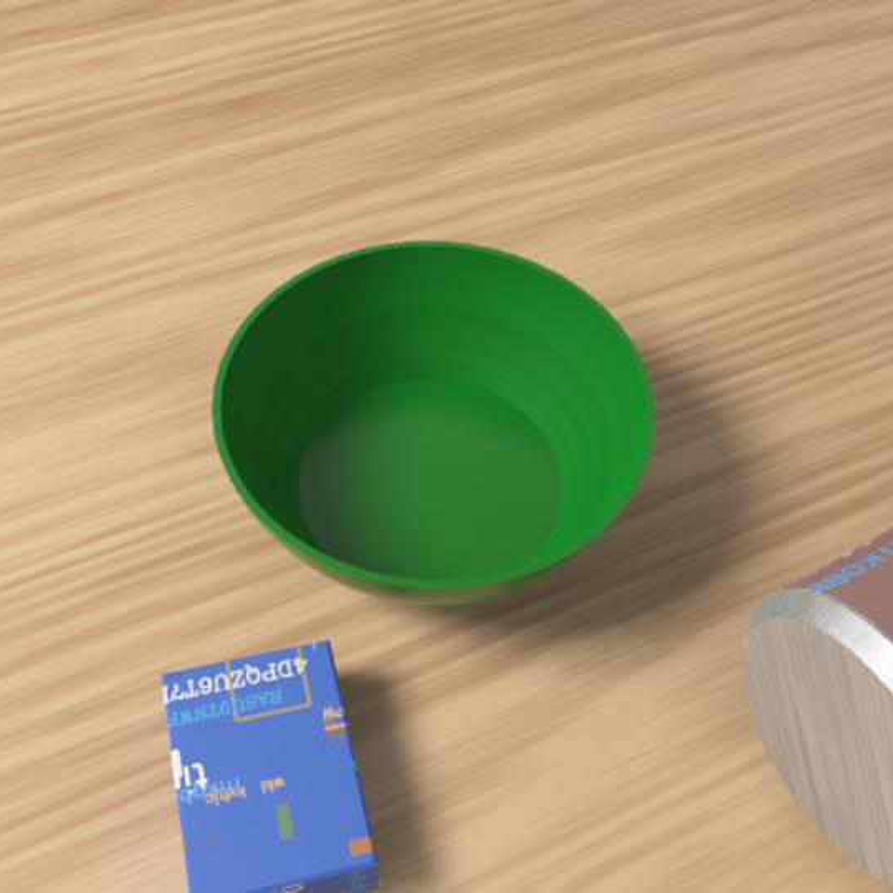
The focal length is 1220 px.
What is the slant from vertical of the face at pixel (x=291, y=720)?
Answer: 90°
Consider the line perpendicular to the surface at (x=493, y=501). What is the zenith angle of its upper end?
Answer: 0°
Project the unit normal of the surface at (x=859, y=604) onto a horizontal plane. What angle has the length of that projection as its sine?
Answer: 28°
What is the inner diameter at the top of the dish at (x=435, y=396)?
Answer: 10 cm
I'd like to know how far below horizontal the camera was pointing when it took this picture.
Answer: 53°
